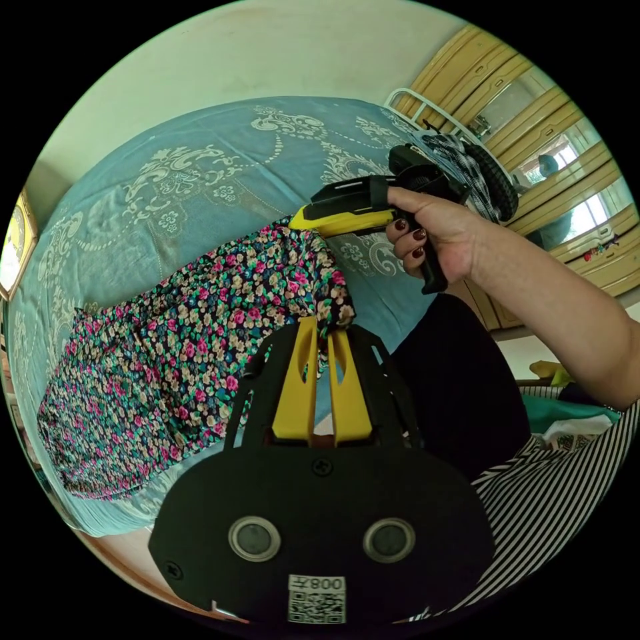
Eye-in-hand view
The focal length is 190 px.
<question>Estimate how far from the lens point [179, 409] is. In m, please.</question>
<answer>roughly 0.198 m</answer>
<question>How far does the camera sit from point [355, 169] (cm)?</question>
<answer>roughly 39.9 cm</answer>
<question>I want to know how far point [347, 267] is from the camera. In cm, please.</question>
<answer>roughly 32.4 cm</answer>
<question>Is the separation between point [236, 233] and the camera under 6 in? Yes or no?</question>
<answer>no</answer>
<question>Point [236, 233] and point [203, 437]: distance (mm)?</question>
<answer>roughly 324 mm</answer>
